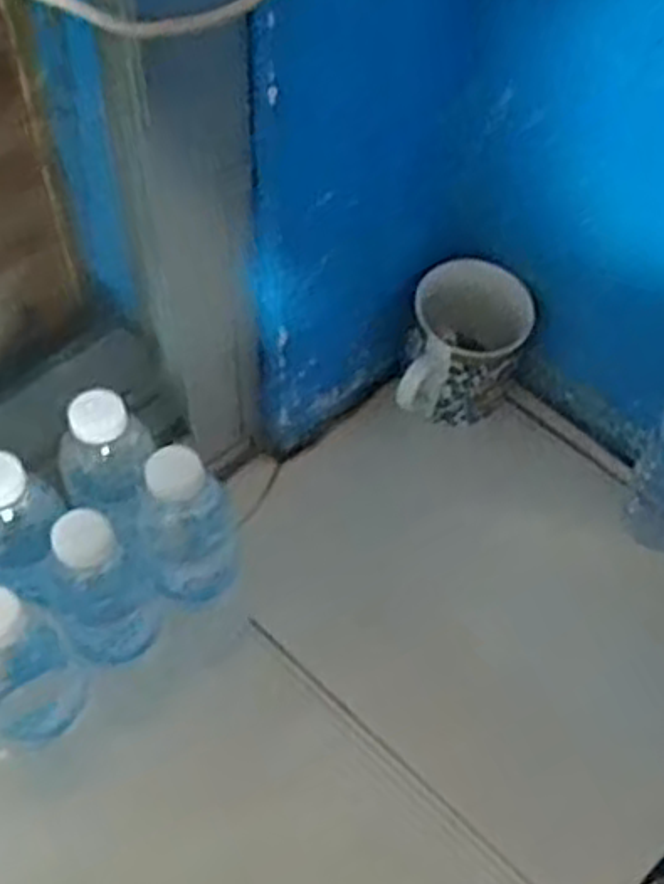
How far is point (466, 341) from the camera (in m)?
0.793
